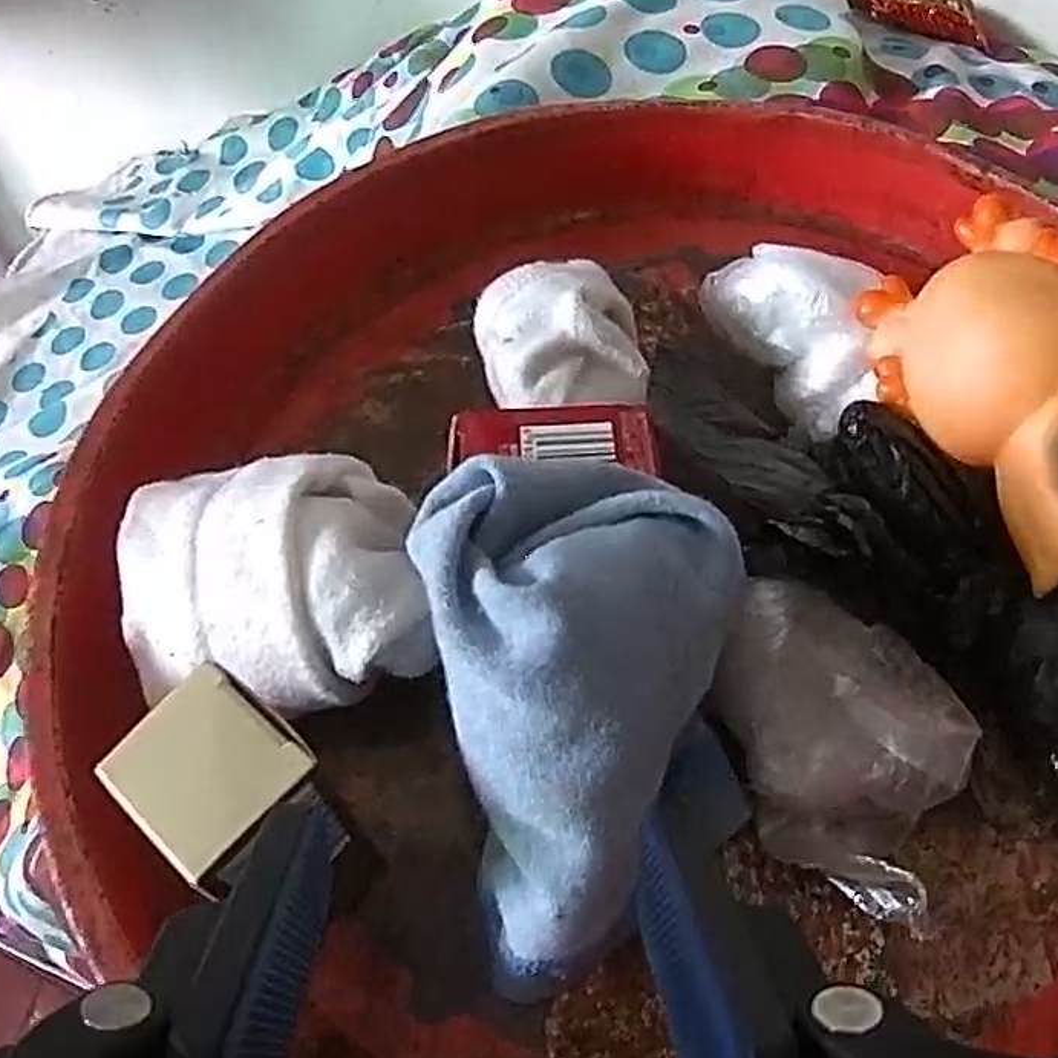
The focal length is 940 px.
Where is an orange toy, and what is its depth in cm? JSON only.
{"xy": [1000, 351], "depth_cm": 16.3}
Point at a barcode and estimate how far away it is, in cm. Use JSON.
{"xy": [550, 435], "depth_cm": 19.4}
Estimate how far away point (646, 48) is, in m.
0.328
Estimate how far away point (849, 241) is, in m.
0.280
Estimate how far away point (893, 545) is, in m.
0.174
